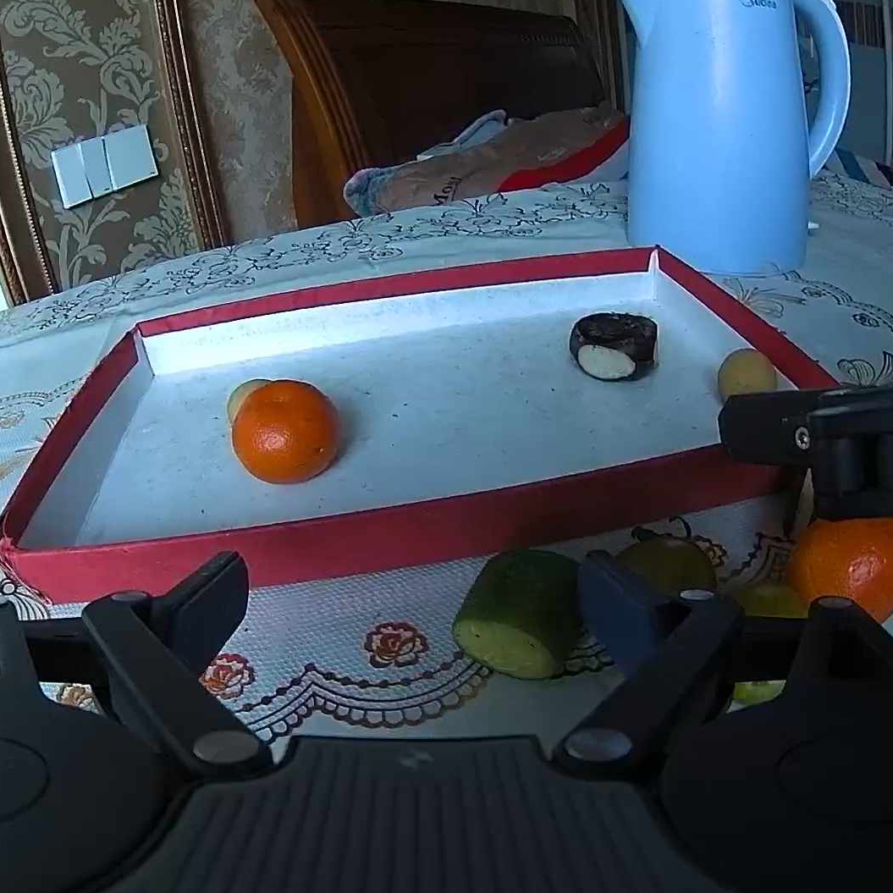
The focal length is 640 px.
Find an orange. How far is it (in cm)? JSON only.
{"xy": [286, 431], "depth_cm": 23.8}
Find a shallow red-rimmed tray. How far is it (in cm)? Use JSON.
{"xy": [479, 438], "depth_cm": 26.5}
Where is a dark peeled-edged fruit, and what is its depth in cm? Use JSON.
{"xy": [611, 344], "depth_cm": 27.8}
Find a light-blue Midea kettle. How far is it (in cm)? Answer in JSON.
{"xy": [724, 156], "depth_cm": 37.4}
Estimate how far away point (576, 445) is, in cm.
25.4
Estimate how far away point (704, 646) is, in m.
0.077
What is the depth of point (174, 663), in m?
0.075
